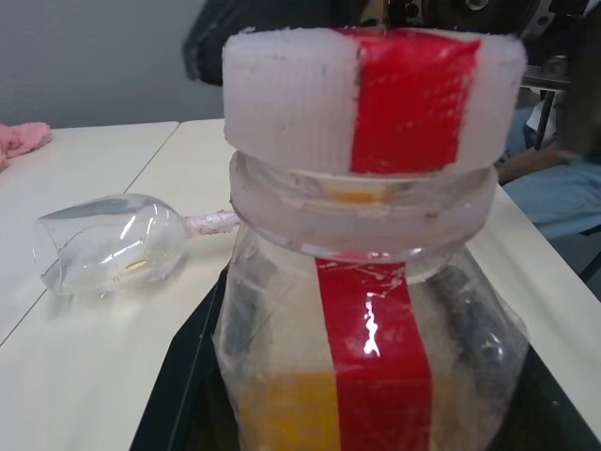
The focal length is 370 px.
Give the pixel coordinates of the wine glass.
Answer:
(109, 243)

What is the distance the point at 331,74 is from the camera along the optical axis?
6.0 centimetres

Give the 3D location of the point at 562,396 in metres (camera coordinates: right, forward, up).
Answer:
(0.043, 0.061, -0.028)

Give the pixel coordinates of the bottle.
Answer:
(371, 348)

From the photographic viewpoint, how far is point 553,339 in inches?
8.63

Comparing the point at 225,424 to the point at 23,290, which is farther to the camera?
the point at 23,290

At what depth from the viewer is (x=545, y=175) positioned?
0.897 meters

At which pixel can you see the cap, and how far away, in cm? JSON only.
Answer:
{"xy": [373, 99], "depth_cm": 6.0}

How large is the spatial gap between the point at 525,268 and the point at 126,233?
0.286 metres

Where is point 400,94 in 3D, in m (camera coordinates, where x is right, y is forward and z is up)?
(0.016, 0.060, 0.022)

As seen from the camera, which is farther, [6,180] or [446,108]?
[6,180]

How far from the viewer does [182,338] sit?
67 mm

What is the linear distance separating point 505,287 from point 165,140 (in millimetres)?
474

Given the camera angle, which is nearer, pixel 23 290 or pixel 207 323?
pixel 207 323

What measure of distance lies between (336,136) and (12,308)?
305mm

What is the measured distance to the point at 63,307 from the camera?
10.28 inches

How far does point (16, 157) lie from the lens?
52.4cm

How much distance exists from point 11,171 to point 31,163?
28 mm

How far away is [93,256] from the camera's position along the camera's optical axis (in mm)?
249

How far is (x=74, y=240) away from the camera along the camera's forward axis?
0.817 ft
